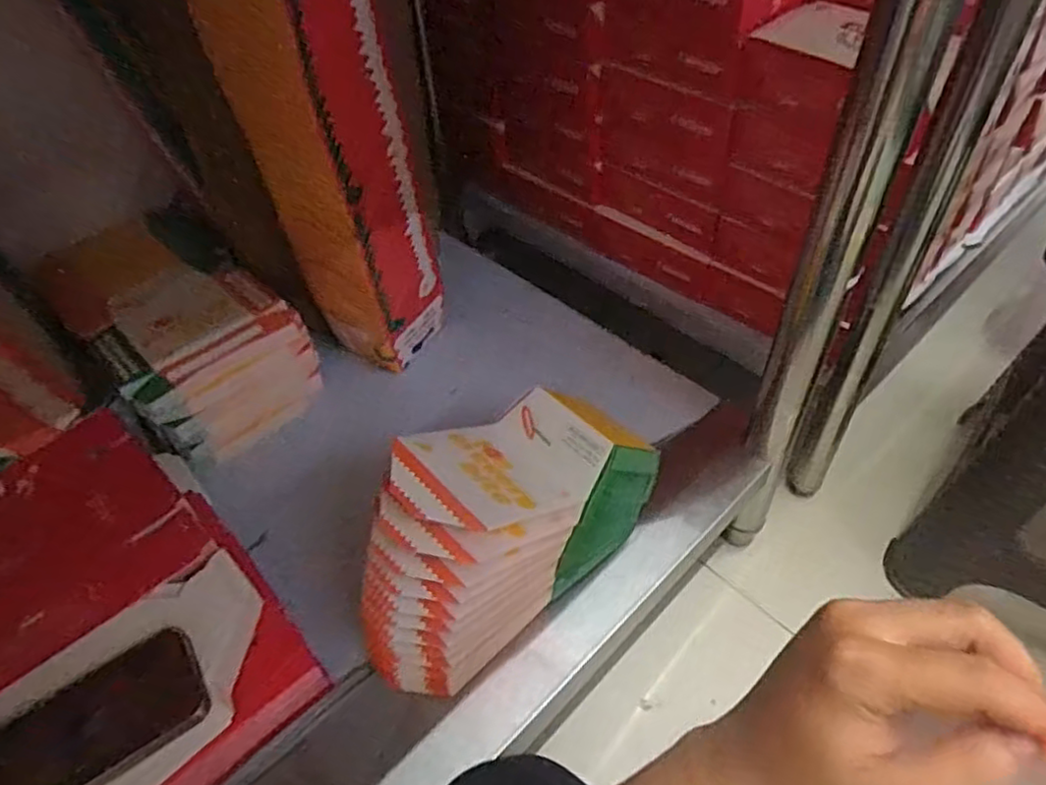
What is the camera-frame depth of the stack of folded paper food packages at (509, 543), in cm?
52.8
